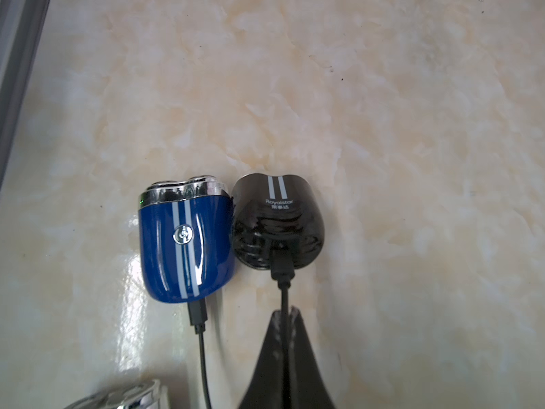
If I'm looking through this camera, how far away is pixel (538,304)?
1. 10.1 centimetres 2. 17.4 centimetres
2. 17.4 centimetres
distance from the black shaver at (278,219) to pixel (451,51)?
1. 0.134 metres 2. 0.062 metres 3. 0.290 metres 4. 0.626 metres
3. 0.290 metres
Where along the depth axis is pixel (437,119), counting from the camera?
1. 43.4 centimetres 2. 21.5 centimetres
2. 21.5 centimetres
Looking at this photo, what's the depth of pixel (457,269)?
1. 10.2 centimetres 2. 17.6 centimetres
2. 17.6 centimetres
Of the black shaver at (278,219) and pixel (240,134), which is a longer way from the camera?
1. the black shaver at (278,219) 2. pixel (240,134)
2. pixel (240,134)
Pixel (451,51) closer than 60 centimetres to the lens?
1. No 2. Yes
2. Yes
